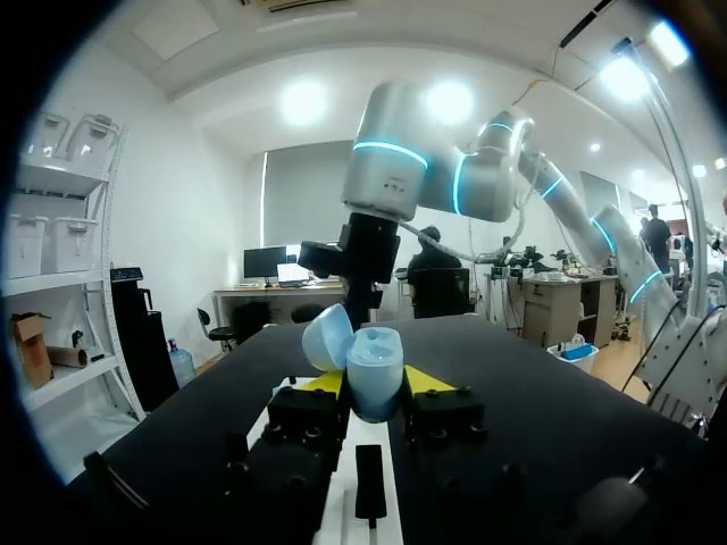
Question: Give the depth of the raised lid located at 326,337 relative to the camera.
Answer: 11 centimetres

Question: Tell me which of the point at 209,346 and the point at 381,315 sits nearer to the lens.
Answer: the point at 209,346

Question: Is the point at 378,340 farther from the camera than the point at 236,158? Answer yes or no.
Answer: no

Question: Please tell me the depth of the point at 286,307 as seen from the camera.
Answer: 257 centimetres

Question: Work out how far the point at 553,245 is from the camera's viewpoint.
Answer: 264 centimetres

Question: Can you tell how far the point at 498,328 is from the camera?
Answer: 56 centimetres

